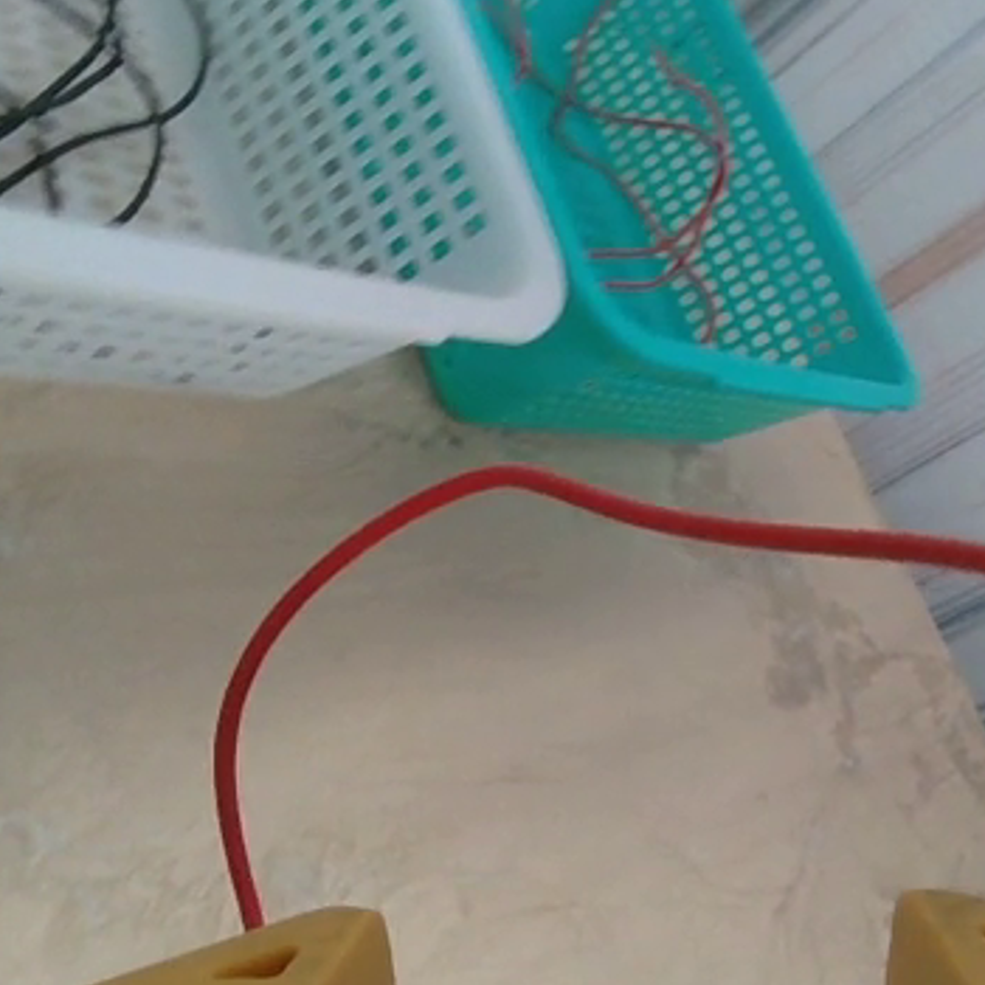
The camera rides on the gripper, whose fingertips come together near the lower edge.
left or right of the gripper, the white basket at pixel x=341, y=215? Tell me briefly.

That's left.

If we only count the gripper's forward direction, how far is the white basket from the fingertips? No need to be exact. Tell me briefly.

0.31 m.

